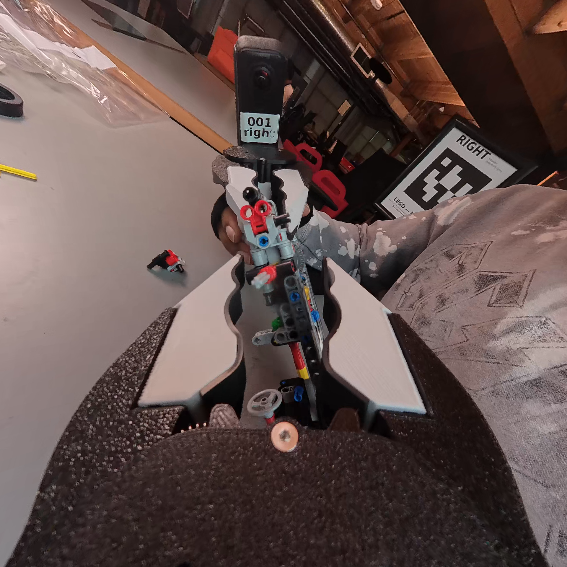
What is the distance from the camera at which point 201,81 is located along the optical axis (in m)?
0.928

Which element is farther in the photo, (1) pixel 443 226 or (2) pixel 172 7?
(2) pixel 172 7

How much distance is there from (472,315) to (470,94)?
4982mm

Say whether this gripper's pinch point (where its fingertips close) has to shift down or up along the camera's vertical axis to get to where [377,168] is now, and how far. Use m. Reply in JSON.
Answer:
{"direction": "up", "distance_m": 0.570}

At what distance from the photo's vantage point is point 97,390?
0.212 ft

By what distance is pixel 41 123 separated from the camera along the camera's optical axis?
0.270 m

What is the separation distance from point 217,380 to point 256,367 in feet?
0.579

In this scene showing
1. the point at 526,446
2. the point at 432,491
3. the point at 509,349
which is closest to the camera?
the point at 432,491

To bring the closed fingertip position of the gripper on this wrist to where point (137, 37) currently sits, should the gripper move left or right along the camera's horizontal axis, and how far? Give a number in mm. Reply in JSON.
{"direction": "left", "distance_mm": 442}

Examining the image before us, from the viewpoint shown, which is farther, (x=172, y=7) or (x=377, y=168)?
(x=172, y=7)

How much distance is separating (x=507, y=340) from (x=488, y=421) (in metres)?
0.072

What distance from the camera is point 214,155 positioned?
56.1 cm

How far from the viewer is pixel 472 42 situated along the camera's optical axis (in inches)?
118.17

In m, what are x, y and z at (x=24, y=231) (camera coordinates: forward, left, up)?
(0.182, 0.198, 0.040)

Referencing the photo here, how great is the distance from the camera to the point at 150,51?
2.307 feet

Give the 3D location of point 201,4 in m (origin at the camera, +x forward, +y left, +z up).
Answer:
(3.756, 1.294, 4.399)

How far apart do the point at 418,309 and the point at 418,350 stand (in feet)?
0.834

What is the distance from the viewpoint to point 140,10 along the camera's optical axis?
3.145m

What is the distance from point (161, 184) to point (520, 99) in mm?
5042

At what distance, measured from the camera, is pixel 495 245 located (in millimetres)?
272

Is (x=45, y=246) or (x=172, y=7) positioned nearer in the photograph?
(x=45, y=246)

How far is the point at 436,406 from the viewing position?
6.2 centimetres

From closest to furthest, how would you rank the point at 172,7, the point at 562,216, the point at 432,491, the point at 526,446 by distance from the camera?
the point at 432,491
the point at 526,446
the point at 562,216
the point at 172,7

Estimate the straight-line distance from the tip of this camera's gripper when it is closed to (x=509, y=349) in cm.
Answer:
21.5

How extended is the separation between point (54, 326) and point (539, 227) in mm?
447

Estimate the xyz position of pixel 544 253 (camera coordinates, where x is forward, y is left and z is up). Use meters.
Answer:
(0.234, -0.257, 0.030)

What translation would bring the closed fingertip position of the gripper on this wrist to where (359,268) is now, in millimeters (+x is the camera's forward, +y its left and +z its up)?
(293, -143, 14)
